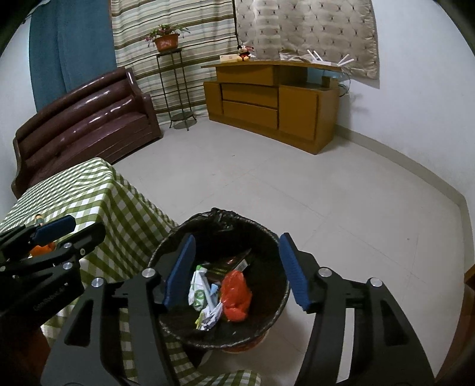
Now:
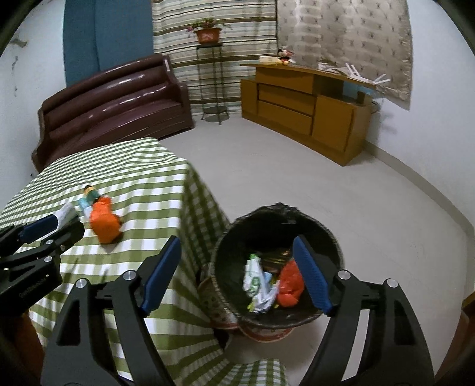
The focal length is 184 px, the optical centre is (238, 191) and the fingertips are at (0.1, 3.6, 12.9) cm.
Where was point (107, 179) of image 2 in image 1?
[53, 205]
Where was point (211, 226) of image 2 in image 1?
[155, 239]
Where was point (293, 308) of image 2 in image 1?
[240, 323]
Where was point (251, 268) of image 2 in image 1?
[195, 281]
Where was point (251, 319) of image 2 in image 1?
[193, 339]
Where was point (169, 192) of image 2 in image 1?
[87, 214]
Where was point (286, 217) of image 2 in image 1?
[221, 223]
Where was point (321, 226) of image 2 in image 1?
[264, 229]
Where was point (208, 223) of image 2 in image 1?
[151, 237]
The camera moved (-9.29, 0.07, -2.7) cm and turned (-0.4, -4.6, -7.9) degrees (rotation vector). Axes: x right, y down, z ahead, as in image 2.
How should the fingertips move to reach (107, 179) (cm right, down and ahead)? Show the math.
Match in image 1: (53, 205)
Lens distortion: too large to triangulate
Depth ≈ 24.8 cm
Right of the camera ≈ -21.8 cm
Down from the camera ≈ -2.1 cm
From the fingertips = (right, down, depth) − fingertips = (-21.8, -2.1, 24.8) − (0.1, 3.6, 12.9) = (-21.9, -5.7, 11.9) cm
Is that point where the fingertips would close? no
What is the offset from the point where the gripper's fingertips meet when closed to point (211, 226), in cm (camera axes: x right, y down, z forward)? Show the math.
Match in image 1: (155, 239)
Lens distortion: too large to triangulate
Depth ≈ 36.0 cm
Right of the camera = (x − centre x) × depth ÷ focal length = (211 − 238) × 36.0 ÷ 184 = -5.3 cm
Down from the camera = (y − centre y) × depth ÷ focal length = (226 − 191) × 36.0 ÷ 184 = 6.8 cm
From the fingertips = (right, down, depth) − fingertips = (-5.3, 6.8, 36.0) − (0.1, 3.6, 12.9) = (-5.4, 3.2, 23.1) cm
Is that point where the fingertips would close? no
